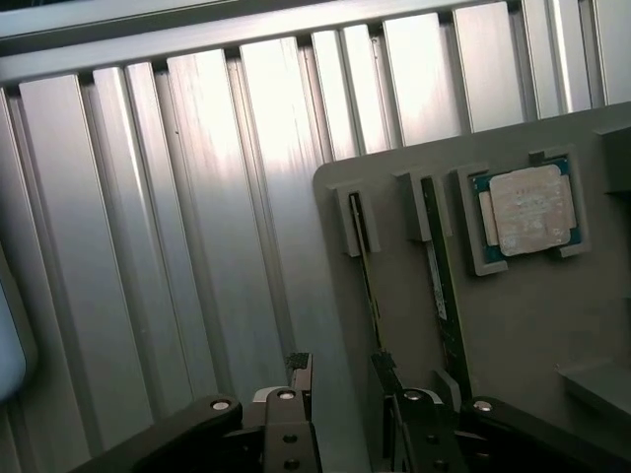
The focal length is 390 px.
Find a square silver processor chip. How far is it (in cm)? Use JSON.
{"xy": [530, 199], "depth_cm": 20.0}
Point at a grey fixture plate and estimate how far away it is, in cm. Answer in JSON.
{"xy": [550, 314], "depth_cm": 21.7}
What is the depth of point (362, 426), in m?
0.222
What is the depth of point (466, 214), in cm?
20.2
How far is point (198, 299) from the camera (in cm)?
21.7
